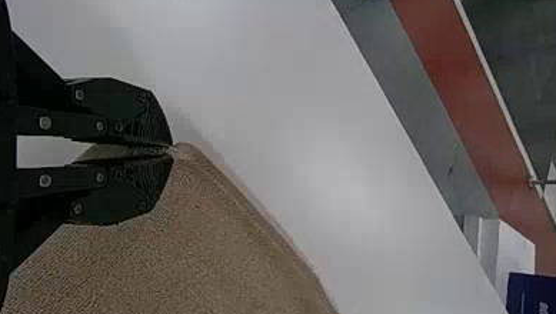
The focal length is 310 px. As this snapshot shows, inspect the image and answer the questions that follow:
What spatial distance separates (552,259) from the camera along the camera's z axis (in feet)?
10.074

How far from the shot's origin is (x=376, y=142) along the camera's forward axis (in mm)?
385

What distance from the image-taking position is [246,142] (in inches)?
11.25

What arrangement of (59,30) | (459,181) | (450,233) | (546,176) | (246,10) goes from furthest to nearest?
(546,176), (459,181), (450,233), (246,10), (59,30)

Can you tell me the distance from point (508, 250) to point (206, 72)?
7.825 ft

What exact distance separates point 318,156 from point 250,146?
3.23 inches

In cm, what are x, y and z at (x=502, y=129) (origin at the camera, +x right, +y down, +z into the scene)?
(198.4, -24.7, 272.2)

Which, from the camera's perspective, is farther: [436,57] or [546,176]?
[546,176]

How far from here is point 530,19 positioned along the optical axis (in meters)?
3.547

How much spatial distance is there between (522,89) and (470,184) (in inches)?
64.94

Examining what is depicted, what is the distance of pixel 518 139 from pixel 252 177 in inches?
137.39

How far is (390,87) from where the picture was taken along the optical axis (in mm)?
1823

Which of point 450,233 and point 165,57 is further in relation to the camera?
point 450,233

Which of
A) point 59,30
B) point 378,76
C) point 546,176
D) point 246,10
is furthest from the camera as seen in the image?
point 546,176

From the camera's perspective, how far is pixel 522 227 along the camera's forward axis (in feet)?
8.970

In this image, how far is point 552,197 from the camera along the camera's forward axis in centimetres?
326.0

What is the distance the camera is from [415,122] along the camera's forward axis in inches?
76.05

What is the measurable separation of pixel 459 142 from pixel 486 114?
0.603m

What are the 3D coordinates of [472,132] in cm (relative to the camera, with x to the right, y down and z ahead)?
(149.8, -19.4, 237.8)

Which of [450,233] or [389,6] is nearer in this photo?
[450,233]

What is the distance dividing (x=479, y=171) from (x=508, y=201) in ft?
1.791

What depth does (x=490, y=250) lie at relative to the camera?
1930 millimetres

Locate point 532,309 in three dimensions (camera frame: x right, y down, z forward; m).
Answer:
(1.442, 0.864, 1.767)
